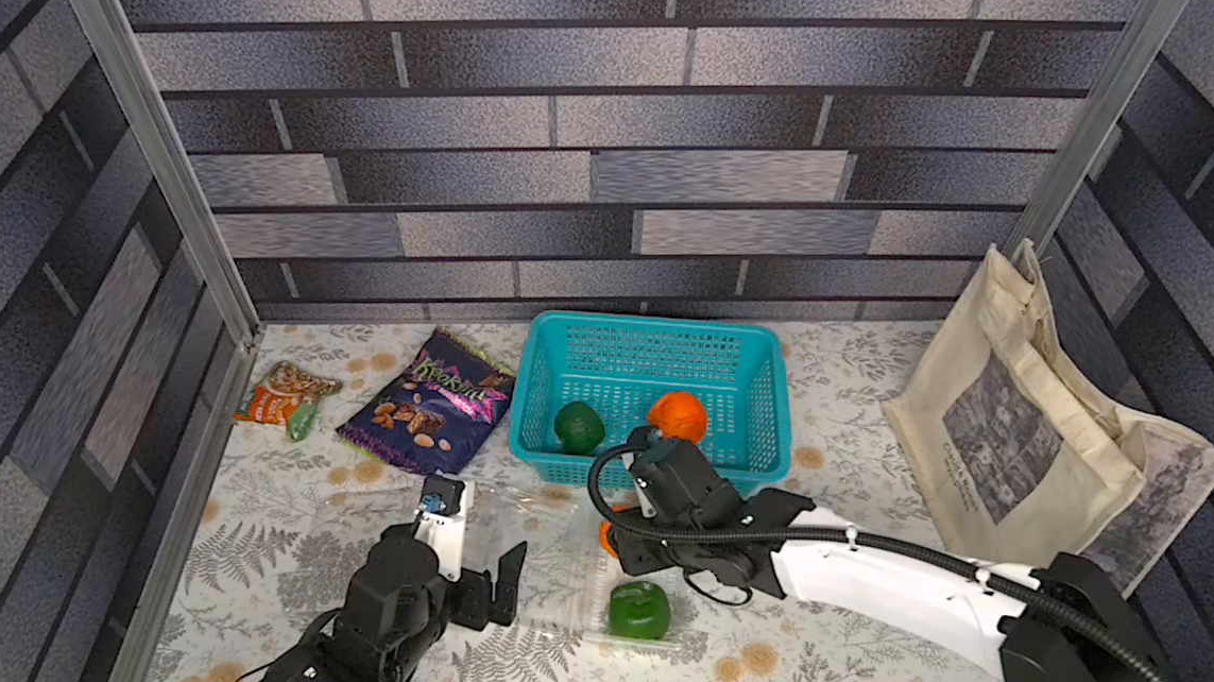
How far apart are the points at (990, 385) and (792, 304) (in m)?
0.385
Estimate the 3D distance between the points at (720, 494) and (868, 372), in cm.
60.2
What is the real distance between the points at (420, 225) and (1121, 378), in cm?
95.2
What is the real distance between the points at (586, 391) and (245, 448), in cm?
49.5
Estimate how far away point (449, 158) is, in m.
1.054
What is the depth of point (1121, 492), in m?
0.716
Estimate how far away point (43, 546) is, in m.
0.802
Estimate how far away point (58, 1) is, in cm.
83.4
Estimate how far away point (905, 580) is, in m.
0.528
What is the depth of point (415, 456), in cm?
102.6
